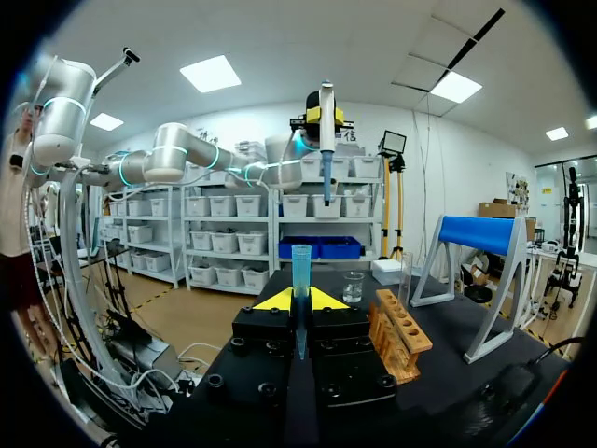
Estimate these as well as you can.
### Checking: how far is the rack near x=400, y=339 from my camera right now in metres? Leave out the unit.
0.26

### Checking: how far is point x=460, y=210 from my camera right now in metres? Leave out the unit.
2.39

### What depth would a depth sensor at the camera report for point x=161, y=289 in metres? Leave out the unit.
2.01

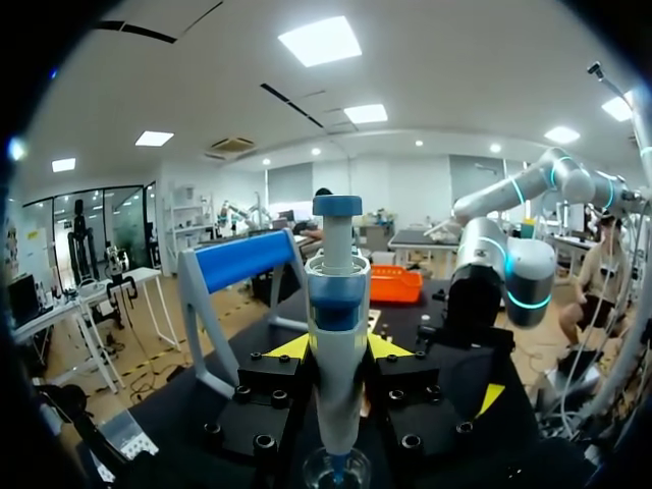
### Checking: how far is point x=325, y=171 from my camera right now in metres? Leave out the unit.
5.71

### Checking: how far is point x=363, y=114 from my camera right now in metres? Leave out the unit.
2.87

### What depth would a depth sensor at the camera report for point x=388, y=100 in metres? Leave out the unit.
2.42

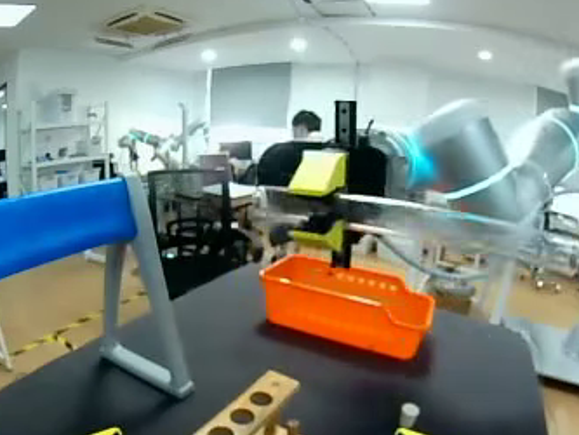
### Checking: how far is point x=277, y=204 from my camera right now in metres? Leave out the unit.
0.23

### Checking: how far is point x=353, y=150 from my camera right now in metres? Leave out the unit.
0.28

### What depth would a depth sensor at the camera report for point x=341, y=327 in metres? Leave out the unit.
0.58

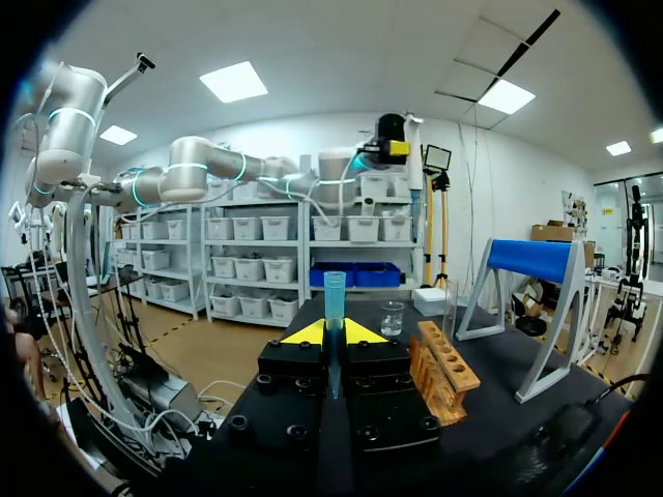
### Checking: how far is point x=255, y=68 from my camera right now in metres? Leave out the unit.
1.54

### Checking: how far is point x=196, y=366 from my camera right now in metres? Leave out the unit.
1.27

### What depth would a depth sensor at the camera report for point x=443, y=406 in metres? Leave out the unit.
0.24

